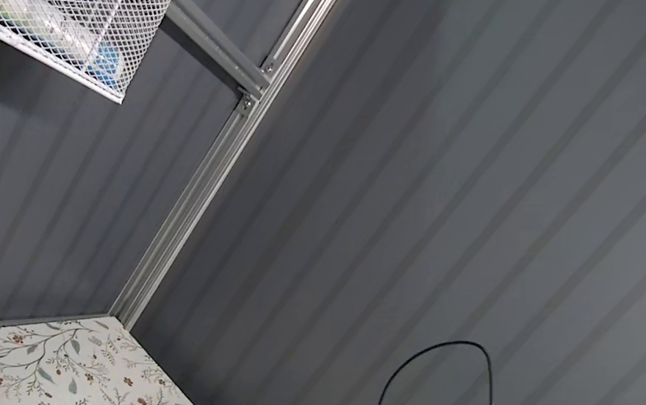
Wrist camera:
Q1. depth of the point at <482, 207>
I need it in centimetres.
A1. 74.2 cm.

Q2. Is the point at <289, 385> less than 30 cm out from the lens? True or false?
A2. False.

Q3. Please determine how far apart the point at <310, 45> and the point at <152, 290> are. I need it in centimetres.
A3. 46.6 cm.

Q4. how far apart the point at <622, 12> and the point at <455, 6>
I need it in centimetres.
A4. 19.0 cm.

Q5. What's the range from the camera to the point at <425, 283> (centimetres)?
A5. 74.3 cm.

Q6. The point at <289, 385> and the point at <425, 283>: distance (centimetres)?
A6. 25.4 cm.

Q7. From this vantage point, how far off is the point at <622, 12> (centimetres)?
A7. 73.9 cm.

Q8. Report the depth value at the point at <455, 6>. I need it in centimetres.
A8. 79.6 cm.

